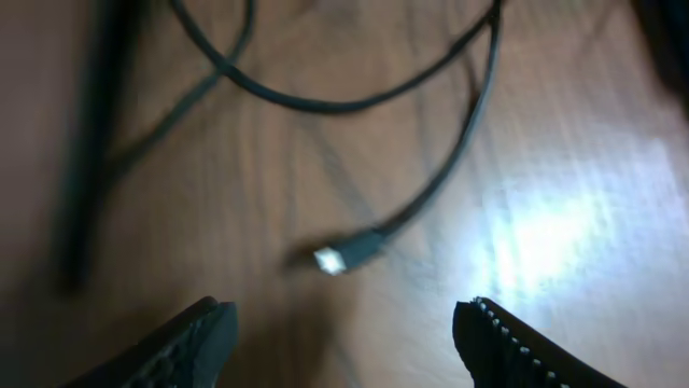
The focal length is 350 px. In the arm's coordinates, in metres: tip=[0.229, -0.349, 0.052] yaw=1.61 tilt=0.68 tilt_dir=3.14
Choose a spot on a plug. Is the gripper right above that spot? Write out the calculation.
Plug: pixel (343, 257)
Where the gripper would land: (340, 301)
Error right in the picture: about 0.002 m
Error up in the picture: about 0.020 m
Picture right, in the arm's axes = (cos(yaw), sin(yaw)) = (cos(1.61), sin(1.61)) = (-0.039, 0.999)
Picture up, in the arm's axes = (-sin(yaw), cos(yaw)) = (-0.999, -0.039)
Move = error right * picture right + error up * picture up = 0.002 * (-0.039, 0.999) + 0.020 * (-0.999, -0.039) = (-0.020, 0.001) m
New position = tip + move = (0.229, -0.349) + (-0.020, 0.001) = (0.209, -0.348) m
Length of the move = sqrt((-0.020)^2 + 0.001^2) = 0.02002 m
Lined up (within 0.02 m)? 0.02002 >= 0.02, so no
